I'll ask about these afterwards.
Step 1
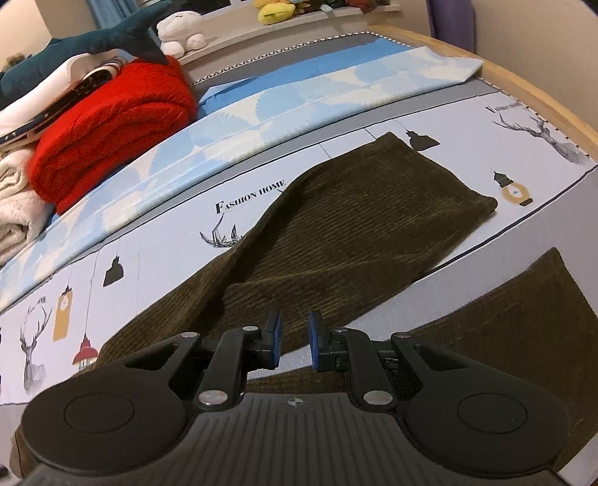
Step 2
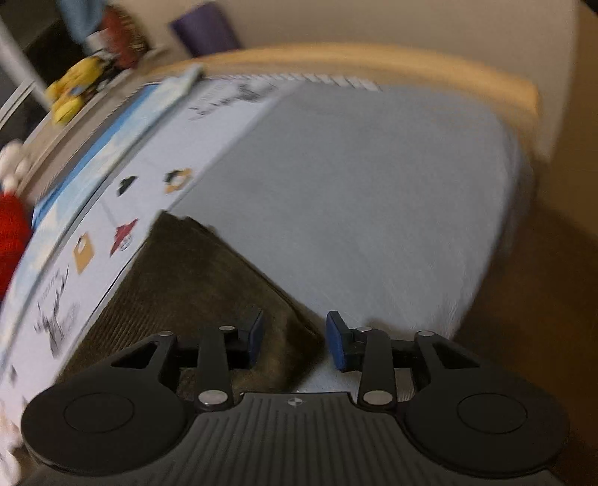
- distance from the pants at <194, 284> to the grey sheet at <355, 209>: 178 millimetres
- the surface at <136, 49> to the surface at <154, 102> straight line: 655 millimetres
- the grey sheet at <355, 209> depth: 267 millimetres
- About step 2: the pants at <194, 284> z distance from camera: 273 millimetres
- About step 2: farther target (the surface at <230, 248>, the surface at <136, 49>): the surface at <136, 49>
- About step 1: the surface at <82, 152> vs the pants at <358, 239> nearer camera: the pants at <358, 239>
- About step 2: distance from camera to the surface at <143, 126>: 646 millimetres
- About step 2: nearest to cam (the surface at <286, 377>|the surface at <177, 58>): the surface at <286, 377>
